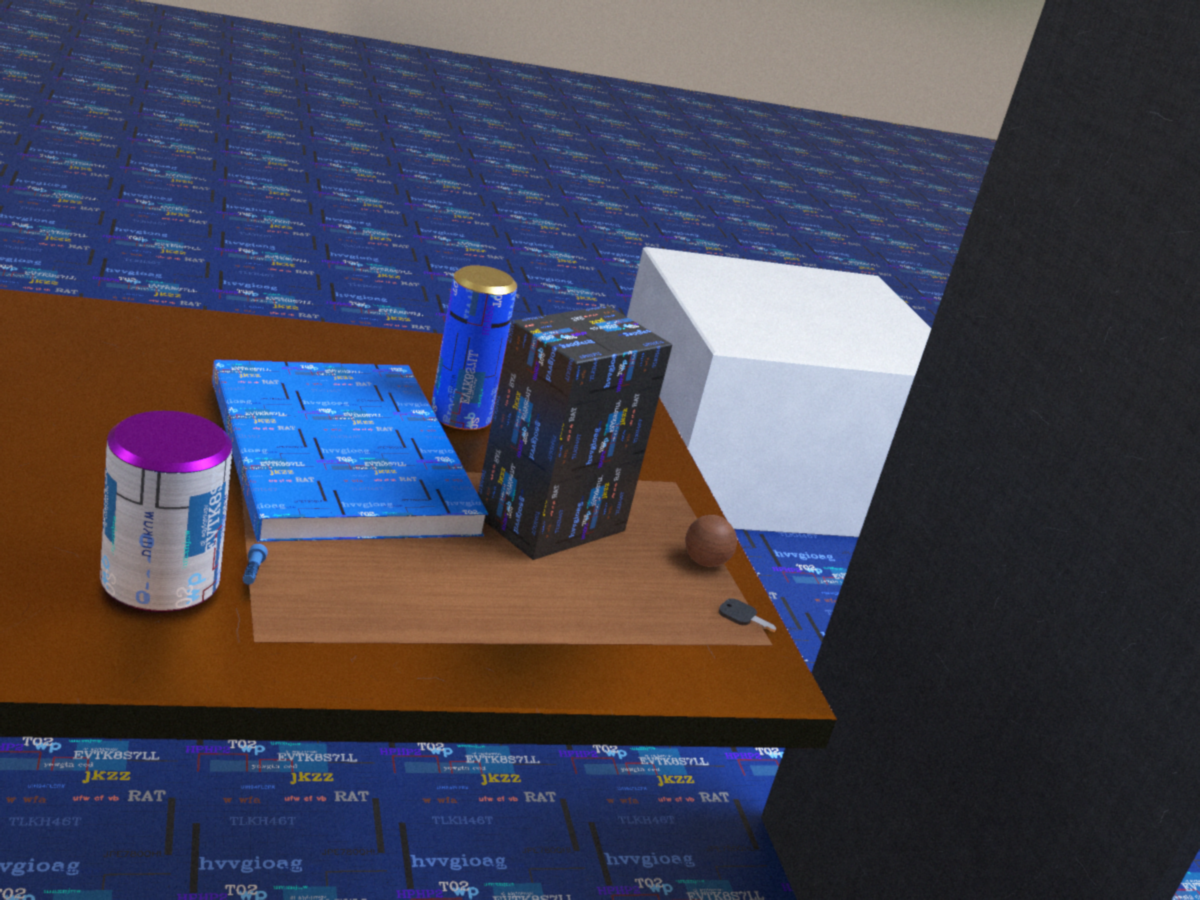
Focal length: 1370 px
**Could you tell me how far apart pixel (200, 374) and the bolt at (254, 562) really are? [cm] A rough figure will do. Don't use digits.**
thirty centimetres

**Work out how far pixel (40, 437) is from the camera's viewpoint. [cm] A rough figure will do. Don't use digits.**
one hundred two centimetres

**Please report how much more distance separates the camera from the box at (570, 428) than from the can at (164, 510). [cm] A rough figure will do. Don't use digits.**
fourteen centimetres

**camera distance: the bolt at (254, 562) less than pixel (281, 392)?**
yes

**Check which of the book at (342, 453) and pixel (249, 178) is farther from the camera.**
pixel (249, 178)

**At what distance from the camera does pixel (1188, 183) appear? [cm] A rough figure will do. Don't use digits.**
one hundred eleven centimetres

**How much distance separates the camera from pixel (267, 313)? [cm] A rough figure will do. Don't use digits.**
two hundred eighty-five centimetres

